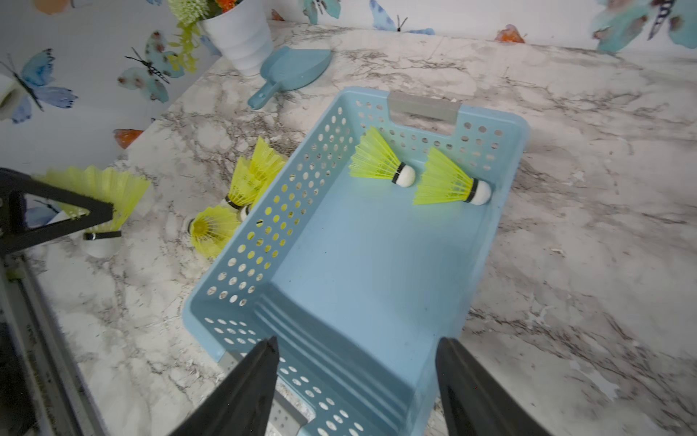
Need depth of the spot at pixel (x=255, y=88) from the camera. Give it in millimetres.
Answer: 511mm
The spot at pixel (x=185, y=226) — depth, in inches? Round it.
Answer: 15in
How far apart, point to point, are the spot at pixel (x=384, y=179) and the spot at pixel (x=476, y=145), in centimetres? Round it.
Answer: 11cm
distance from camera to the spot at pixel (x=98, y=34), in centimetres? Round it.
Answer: 49cm
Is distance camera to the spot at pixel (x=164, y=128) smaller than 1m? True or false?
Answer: True
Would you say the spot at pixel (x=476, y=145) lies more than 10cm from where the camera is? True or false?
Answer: True
